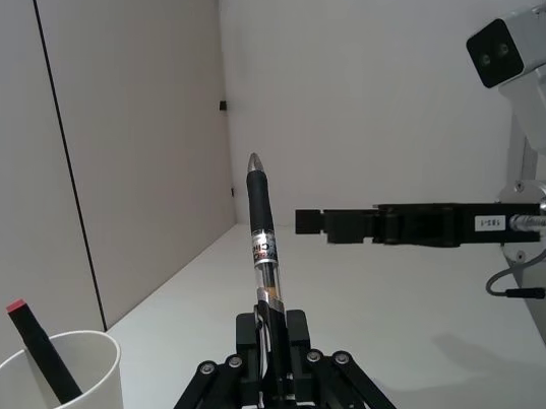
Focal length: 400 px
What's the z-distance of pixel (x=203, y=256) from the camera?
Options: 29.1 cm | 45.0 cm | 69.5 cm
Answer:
69.5 cm
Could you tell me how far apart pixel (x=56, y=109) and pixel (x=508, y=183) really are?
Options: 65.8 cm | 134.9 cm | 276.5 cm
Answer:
65.8 cm
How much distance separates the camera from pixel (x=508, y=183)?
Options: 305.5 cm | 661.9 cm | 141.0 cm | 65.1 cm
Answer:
65.1 cm
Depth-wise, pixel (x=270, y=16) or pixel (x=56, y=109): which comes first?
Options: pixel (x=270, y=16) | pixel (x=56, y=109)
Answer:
pixel (x=56, y=109)
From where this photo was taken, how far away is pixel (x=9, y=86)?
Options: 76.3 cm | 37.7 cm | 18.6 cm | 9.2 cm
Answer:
37.7 cm
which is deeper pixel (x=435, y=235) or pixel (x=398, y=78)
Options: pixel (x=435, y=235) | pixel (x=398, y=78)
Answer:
pixel (x=398, y=78)
